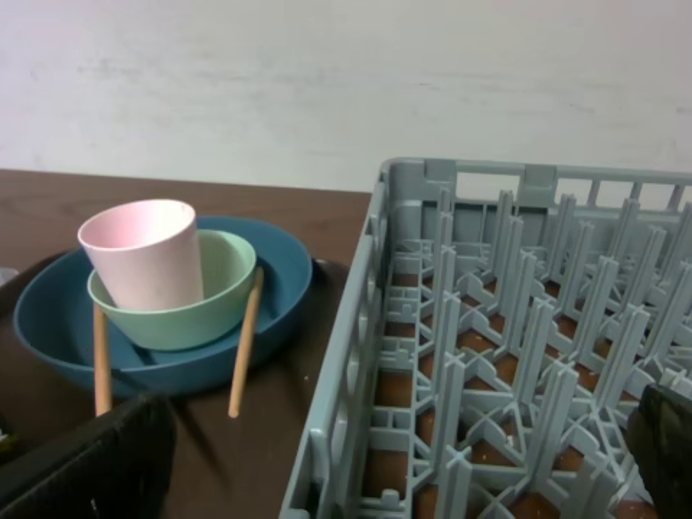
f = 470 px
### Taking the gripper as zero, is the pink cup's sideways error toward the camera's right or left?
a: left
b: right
a

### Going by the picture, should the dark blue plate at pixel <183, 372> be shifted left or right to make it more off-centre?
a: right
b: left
b

